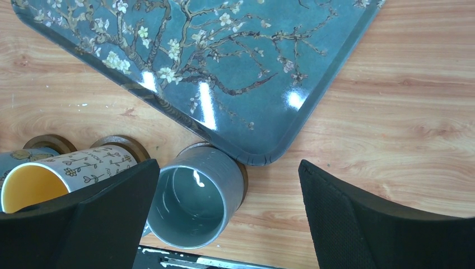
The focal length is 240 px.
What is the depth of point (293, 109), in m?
0.299
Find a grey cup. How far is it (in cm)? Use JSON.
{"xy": [198, 196], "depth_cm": 32.7}
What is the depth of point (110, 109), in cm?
35.2
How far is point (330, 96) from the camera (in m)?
0.294
